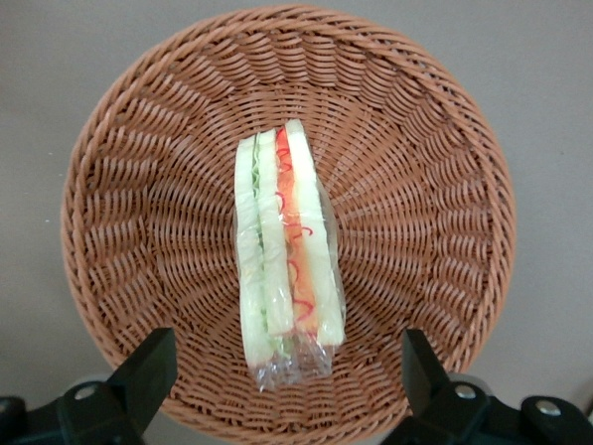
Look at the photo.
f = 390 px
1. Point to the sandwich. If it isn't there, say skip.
column 285, row 267
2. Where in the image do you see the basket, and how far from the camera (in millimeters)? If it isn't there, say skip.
column 417, row 137, 274mm
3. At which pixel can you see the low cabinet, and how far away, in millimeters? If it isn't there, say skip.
skip
